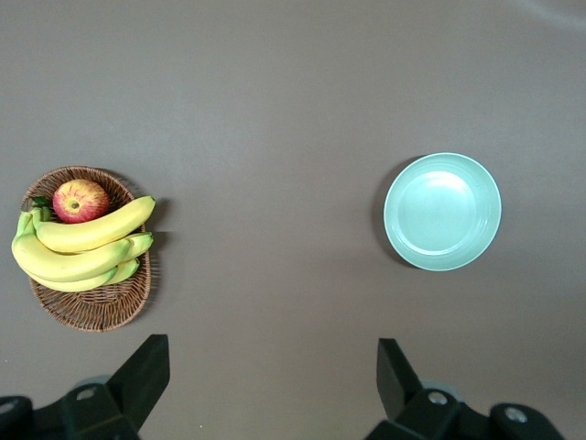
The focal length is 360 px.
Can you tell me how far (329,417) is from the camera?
2.189 feet

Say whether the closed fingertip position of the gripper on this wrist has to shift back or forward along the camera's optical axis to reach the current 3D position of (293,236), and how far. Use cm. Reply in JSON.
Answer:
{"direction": "forward", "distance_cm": 45.1}

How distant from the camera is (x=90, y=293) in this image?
0.61 meters

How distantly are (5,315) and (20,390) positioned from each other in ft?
0.47

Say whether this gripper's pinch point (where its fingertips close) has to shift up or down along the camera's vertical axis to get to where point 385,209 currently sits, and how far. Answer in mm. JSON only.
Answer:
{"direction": "up", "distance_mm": 86}

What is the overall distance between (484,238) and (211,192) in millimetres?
472

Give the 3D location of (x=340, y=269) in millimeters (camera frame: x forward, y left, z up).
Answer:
(625, -78, -81)

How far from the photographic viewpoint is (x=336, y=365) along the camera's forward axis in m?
0.65

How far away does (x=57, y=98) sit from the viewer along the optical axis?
1.887ft

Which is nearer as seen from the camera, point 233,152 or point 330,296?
point 233,152

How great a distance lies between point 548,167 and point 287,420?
654 mm

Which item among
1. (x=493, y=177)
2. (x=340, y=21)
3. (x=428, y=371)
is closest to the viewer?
(x=340, y=21)

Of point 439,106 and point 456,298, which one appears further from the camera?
point 456,298

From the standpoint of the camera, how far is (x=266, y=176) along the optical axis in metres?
0.60

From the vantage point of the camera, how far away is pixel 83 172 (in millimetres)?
565

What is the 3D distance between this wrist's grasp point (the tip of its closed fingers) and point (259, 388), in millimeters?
552

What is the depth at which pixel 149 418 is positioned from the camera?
0.66 meters

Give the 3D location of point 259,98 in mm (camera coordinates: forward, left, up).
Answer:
(581, 60, 205)

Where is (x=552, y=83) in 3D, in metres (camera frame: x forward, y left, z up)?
(0.584, -0.426, 0.233)

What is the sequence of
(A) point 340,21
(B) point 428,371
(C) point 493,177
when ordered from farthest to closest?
(B) point 428,371
(C) point 493,177
(A) point 340,21

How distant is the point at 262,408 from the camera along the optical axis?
66.3 centimetres

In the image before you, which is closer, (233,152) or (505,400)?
(233,152)

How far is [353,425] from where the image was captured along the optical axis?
0.67m

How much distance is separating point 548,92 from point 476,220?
24.1cm

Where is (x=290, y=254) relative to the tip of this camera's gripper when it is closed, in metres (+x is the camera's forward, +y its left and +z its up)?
(0.456, -0.001, 0.009)

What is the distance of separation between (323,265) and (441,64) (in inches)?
15.23

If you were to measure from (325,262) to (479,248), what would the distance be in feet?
0.86
